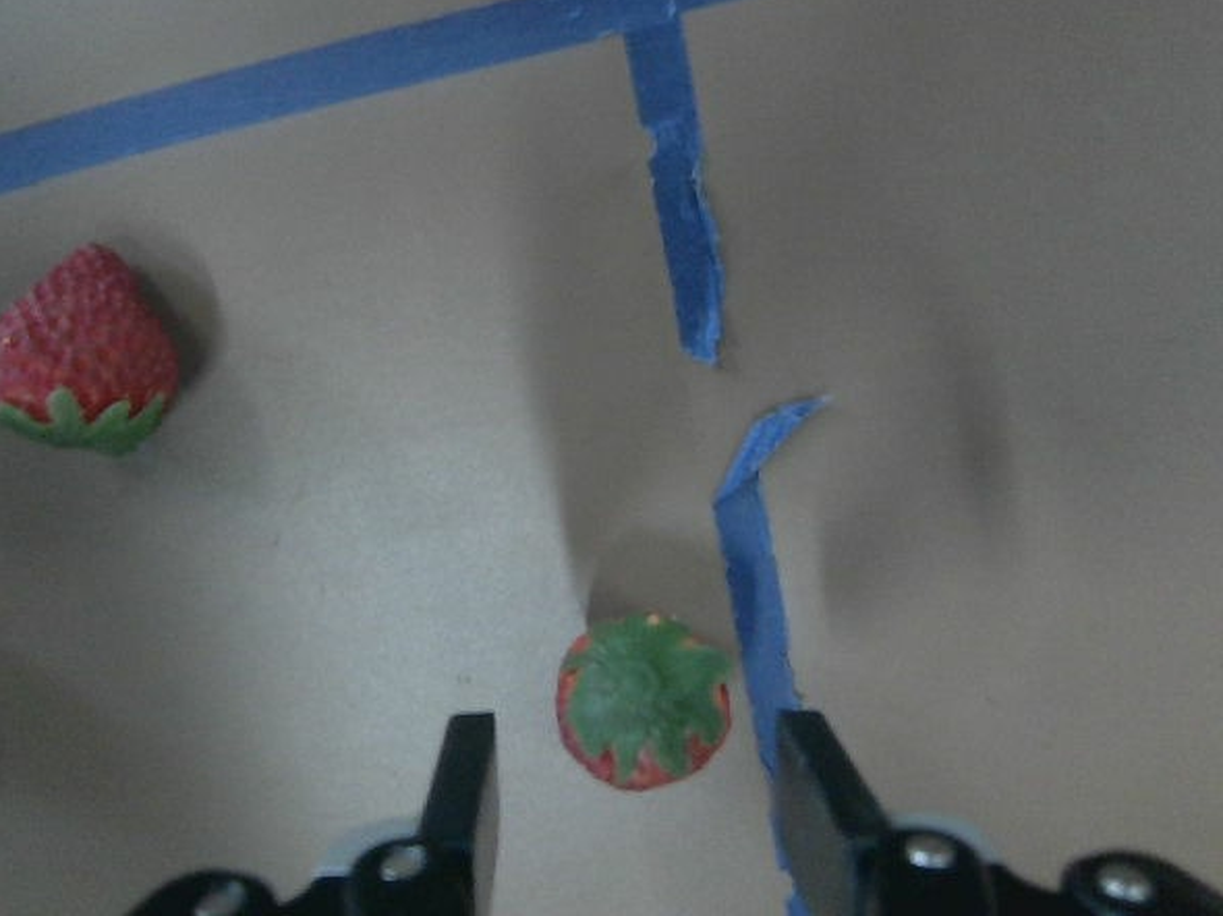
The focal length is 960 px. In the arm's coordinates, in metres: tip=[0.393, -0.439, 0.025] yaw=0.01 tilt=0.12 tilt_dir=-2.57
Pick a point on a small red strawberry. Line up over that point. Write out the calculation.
Small red strawberry: at (77, 361)
Spot straight below the gripper: (635, 767)
Error right in the image ≈ -0.091 m
Error up in the image ≈ 0.069 m
Image right, in the arm's axes = (cos(yaw), sin(yaw)) = (cos(0.01), sin(0.01)) = (1.000, 0.010)
Image up, in the arm's axes = (-sin(yaw), cos(yaw)) = (-0.010, 1.000)
Move = error right * image right + error up * image up = -0.091 * (1.000, 0.010) + 0.069 * (-0.010, 1.000) = (-0.092, 0.068) m
Target = tip + move = (0.393, -0.439) + (-0.092, 0.068) = (0.301, -0.371) m
Distance to move = sqrt((-0.092)^2 + 0.068^2) = 0.114 m
Lined up before the move (within 0.02 m)? 0.114 >= 0.02, so no
